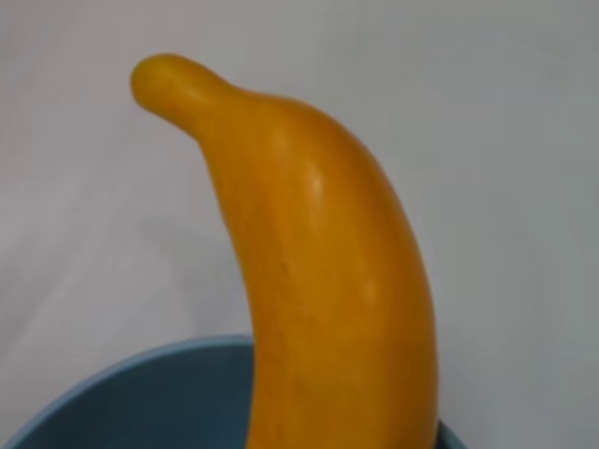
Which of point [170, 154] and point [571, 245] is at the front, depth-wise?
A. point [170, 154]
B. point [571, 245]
B.
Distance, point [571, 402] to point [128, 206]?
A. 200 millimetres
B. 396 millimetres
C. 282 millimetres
A.
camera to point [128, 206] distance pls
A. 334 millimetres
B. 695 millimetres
A.
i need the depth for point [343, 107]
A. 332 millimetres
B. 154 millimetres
A.
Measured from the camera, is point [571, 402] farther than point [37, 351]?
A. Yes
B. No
B.
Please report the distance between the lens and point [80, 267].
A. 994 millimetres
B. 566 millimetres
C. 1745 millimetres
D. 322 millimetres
D.
